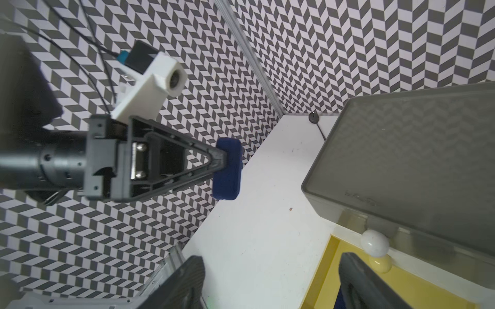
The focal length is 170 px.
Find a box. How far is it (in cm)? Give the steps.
Location: (227, 171)
Endpoints: (224, 199), (231, 138)
Size in the image = √((231 − 224)² + (199 − 138)²) = 61 px
Real size ≈ 6.0 cm
Depth = focal length × real size ÷ size in the image = 170 × 6.0 ÷ 61 = 16.7 cm
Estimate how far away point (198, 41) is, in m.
0.569
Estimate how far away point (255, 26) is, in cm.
58.7
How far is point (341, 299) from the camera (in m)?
0.309
